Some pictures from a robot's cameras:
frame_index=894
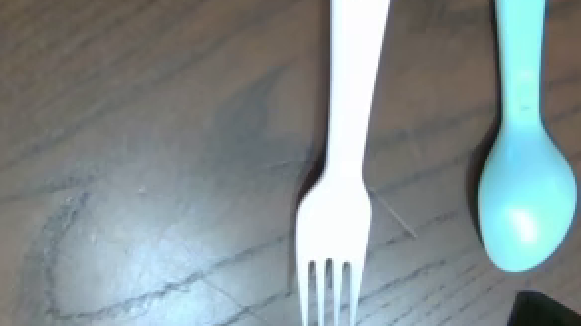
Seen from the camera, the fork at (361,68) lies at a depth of 208 mm.
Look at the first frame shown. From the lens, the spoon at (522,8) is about 212 mm away.
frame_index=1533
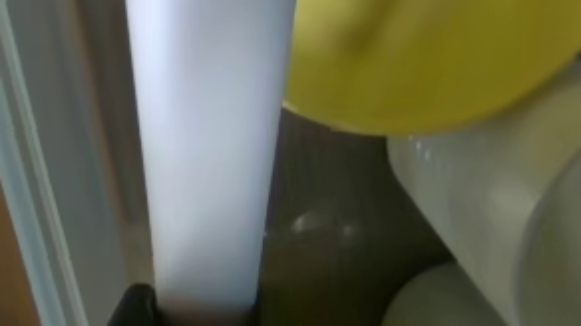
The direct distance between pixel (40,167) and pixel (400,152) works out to 118 mm.
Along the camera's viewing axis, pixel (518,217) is 159 mm out.
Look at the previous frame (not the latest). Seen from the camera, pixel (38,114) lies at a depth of 204 mm.
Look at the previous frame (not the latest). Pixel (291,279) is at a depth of 238 mm.
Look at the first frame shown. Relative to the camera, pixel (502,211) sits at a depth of 229 mm.
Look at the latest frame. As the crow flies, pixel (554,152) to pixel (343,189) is 93 mm.
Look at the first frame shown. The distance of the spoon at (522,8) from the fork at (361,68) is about 54 mm.
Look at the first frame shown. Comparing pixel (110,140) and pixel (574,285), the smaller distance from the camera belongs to pixel (110,140).
